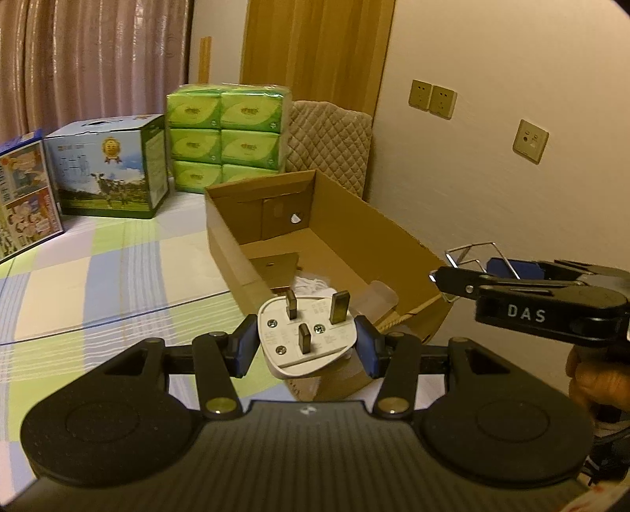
Query: distance camera the spot at pixel x=228, y=72
Reply in plain English.
Result: The distance between the lens and the spot at pixel x=228, y=72 is 735 millimeters.
Query: Ranking the spot at pixel x=202, y=102 and the spot at pixel x=74, y=273 by distance from the camera, which comes out farther? Reply in plain English.
Result: Of the pair the spot at pixel x=202, y=102 and the spot at pixel x=74, y=273, the one farther out is the spot at pixel x=202, y=102.
Query: Using depth, how far is the spot at pixel x=74, y=273 from the spot at pixel x=202, y=102? Reply in plain English.
Result: The distance of the spot at pixel x=74, y=273 from the spot at pixel x=202, y=102 is about 421 millimeters.
Query: Figure out whether the spot at pixel x=230, y=267 or the spot at pixel x=276, y=392 is nearer the camera. Reply in plain English.
Result: Of the spot at pixel x=276, y=392 and the spot at pixel x=230, y=267, nearest the camera position is the spot at pixel x=276, y=392.
Query: So how far away from us is the spot at pixel x=190, y=172 in this picture? Reply in plain English.
Result: The camera sees the spot at pixel x=190, y=172 at a depth of 630 millimeters.
Query: Depth of the spot at pixel x=68, y=188 from the viewer? Reply in plain English.
Result: The estimated depth of the spot at pixel x=68, y=188 from the camera is 490 millimeters.
